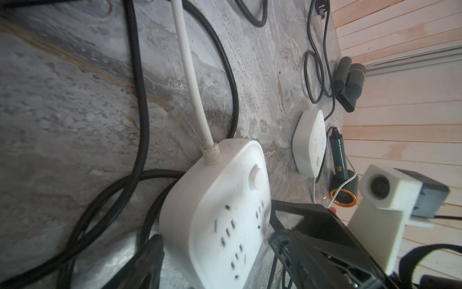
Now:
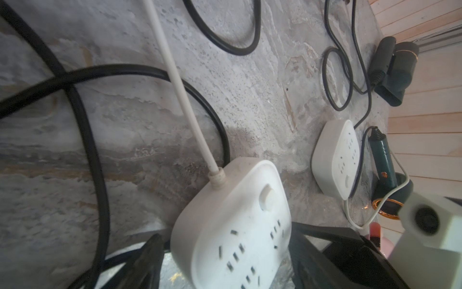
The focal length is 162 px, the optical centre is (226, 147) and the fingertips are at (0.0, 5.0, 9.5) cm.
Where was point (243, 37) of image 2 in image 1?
[253, 15]
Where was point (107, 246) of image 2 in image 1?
[143, 168]
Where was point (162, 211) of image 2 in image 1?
[183, 144]
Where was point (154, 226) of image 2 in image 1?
[177, 157]
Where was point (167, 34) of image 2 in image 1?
out of view
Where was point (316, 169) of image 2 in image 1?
[295, 148]
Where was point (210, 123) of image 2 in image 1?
[225, 79]
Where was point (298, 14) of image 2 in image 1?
[290, 14]
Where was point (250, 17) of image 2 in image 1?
[259, 1]
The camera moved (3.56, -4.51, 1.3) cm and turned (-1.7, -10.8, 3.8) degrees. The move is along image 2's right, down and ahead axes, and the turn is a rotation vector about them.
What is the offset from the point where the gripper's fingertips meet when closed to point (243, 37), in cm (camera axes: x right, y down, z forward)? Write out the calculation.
In image 1: (253, 15)
Lens distortion: small
Corrected for the turn = (253, 15) rotated by (1.7, 10.8, -3.8) degrees = (277, -2)
Shift in y = -2 − 37 = -39 px
Pixels from centre = -2 − 147 = -149 px
Depth = (focal length × move down − pixels from centre × move ahead) / shift = (162 × (-4.51) − (-149) × 1.3) / (-39) = (-730.62 − (-193.7)) / (-39) = -536.92 / (-39) = 13.8 cm
Right of the camera ≈ 1.4 cm
Down from the camera ≈ -8.8 cm
Offset = (right, down, depth) − fingertips = (1.4, -8.8, 13.8) − (0.0, 5.0, 9.5) = (1.4, -13.8, 4.3) cm
Would closing now pinch that exact spot? no
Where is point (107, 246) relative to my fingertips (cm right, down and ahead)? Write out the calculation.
In image 1: (143, 168)
Lens distortion: small
Corrected for the turn = (143, 168) rotated by (1.7, 10.8, -3.8) degrees = (180, 166)
Shift in y = 166 − 246 = -80 px
Pixels from centre = 166 − 147 = 19 px
Depth = (focal length × move down − pixels from centre × move ahead) / shift = (162 × (-4.51) − 19 × 1.3) / (-80) = (-730.62 − 24.7) / (-80) = -755.32 / (-80) = 9.4 cm
Right of the camera ≈ -7.0 cm
Down from the camera ≈ 5.4 cm
Offset = (right, down, depth) − fingertips = (-7.0, 5.4, 9.4) − (0.0, 5.0, 9.5) = (-7.0, 0.4, -0.1) cm
Would closing now pinch that exact spot? no
